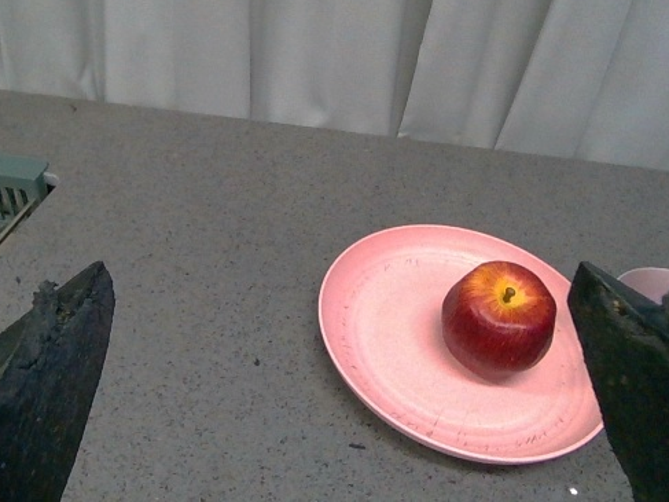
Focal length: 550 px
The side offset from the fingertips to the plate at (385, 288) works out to 7.9 centimeters right.
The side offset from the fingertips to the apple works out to 14.0 centimeters right.
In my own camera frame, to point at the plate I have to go down.
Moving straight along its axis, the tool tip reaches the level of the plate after 29.4 centimeters.
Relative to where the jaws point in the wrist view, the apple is 20.1 centimeters down.
